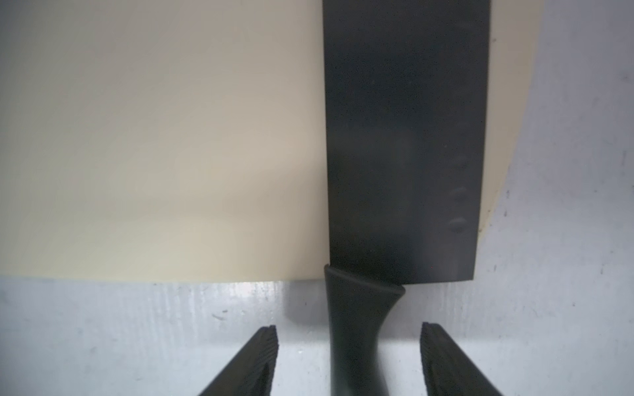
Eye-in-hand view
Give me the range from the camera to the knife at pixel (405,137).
0.092 m

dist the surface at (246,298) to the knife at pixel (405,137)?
0.098 m

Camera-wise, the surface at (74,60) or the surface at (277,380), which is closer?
the surface at (74,60)

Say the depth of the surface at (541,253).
0.103 m

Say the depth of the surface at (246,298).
0.104 m

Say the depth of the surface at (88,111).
0.089 m

